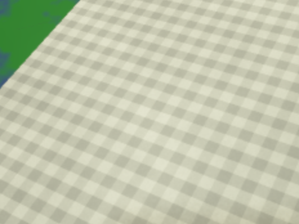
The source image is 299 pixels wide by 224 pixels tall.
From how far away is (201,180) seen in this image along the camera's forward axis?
18.1 centimetres

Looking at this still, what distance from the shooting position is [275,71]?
20.7cm

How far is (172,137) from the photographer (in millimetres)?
197

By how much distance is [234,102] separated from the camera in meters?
0.20
